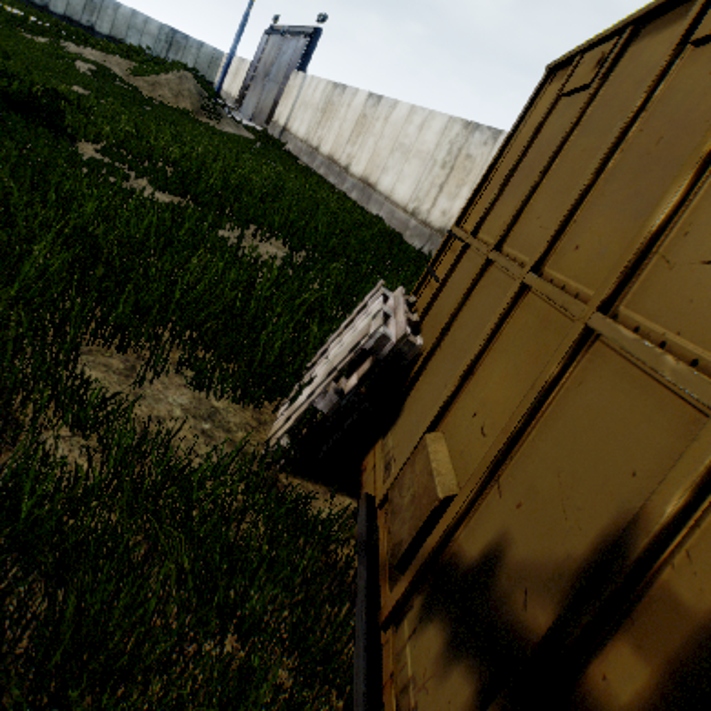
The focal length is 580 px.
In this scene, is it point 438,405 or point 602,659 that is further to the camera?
point 438,405

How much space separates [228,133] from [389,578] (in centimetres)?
2190

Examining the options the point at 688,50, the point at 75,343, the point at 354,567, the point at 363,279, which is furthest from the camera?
the point at 363,279

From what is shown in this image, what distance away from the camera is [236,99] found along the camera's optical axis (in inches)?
1537

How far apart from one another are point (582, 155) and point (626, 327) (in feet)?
5.31

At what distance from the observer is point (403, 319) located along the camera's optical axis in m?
4.32

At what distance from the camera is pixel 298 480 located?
4.35 m

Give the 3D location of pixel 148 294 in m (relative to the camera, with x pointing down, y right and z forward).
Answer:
(-0.55, -1.84, 5.01)

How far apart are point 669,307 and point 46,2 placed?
5442 centimetres

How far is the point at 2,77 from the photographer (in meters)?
11.6

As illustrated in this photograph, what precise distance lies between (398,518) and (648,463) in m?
1.48

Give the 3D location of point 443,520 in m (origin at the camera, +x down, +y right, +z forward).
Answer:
(0.63, 0.34, 2.47)

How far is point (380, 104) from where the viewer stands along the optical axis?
19702 millimetres

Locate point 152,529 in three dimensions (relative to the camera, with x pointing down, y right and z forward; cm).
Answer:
(86, -103, 302)

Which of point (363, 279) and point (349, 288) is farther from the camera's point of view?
point (363, 279)

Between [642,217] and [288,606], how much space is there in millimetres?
2567

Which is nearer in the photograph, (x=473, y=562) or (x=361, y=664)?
(x=473, y=562)

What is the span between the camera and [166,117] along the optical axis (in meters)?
17.9

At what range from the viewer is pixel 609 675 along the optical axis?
56.4 inches

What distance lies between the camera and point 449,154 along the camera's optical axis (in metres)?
15.6

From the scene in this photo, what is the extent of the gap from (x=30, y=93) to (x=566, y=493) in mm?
12599

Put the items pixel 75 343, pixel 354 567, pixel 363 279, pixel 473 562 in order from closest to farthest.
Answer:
pixel 473 562 < pixel 354 567 < pixel 75 343 < pixel 363 279

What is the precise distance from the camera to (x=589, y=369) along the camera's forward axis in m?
2.10
